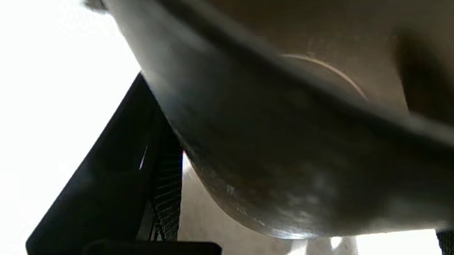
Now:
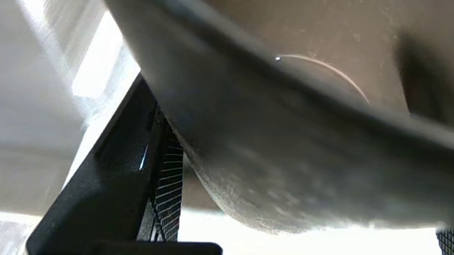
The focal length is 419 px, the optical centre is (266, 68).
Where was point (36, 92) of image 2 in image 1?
out of view
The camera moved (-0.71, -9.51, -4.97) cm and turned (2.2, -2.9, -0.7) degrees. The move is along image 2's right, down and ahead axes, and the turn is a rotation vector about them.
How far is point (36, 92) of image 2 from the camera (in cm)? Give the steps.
Match in image 1: out of view, so can't triangulate
Depth ~ 25.0 cm
